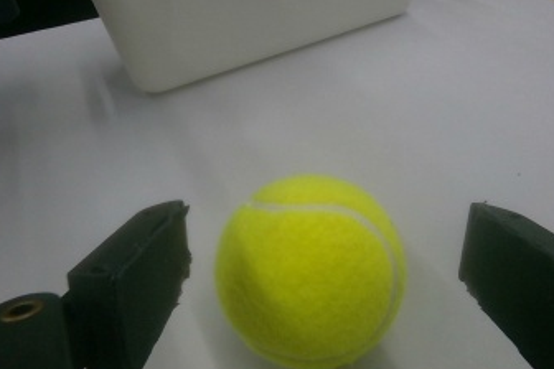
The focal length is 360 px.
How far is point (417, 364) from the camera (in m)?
0.139
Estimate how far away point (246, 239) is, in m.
0.109
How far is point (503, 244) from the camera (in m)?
0.080
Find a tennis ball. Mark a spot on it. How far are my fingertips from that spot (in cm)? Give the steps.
Where the fingertips would meet: pixel (319, 216), depth ≈ 11.2 cm
Tennis ball: pixel (310, 274), depth ≈ 9.8 cm
Ahead = object depth - fingertip depth = 9.8 - 11.2 = -1.4 cm
Right of the fingertips ≈ -0.3 cm
Down from the fingertips ≈ 1.5 cm
Distance = √(ahead² + right² + down²) = √((-1.4)² + (-0.3)² + 1.5²) = 2.1 cm
